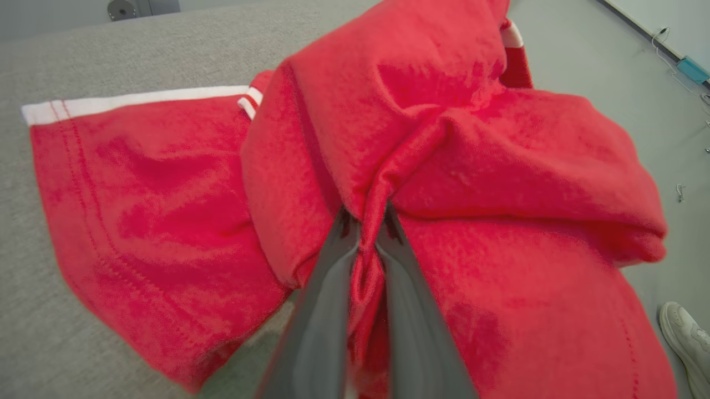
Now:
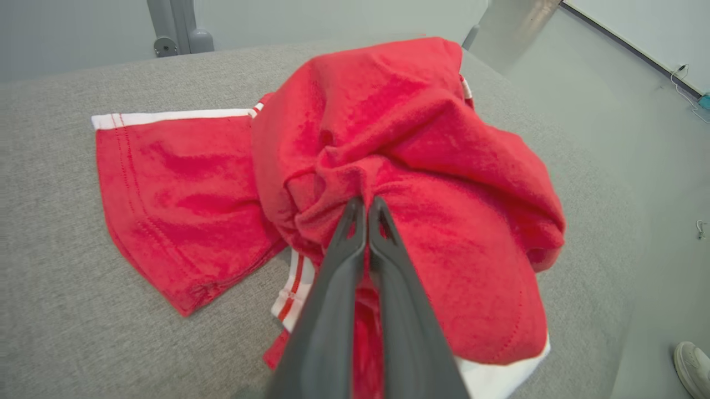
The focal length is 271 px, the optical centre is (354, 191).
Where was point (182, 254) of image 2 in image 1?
[176, 305]
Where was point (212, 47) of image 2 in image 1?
[178, 9]
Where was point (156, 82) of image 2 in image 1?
[111, 53]
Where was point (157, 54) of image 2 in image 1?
[112, 19]
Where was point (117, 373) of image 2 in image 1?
out of view
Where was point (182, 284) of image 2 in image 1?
[183, 354]
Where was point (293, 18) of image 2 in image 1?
out of view
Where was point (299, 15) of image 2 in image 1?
out of view
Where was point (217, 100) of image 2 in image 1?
[194, 75]
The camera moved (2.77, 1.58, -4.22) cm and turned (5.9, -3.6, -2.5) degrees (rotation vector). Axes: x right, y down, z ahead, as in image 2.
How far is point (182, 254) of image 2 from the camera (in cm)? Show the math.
Same point in image 1: (176, 305)
Lens distortion: small
With the camera's turn undone = (176, 305) rotated by (-5.9, 3.6, 2.5) degrees = (186, 326)
Parallax in y = 326 - 254 = 72 px
Pixels from centre = 326 - 191 = 135 px
Depth = (focal length · move down - pixels from centre · move ahead) / parallax = (271 · 1.58 - 135 · (-4.22)) / 72 = (428.18 - (-569.7)) / 72 = 997.88 / 72 = 13.9 cm
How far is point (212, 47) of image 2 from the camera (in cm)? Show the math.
Same point in image 1: (178, 9)
Lens distortion: too large to triangulate
Depth by eye ≈ 53.5 cm
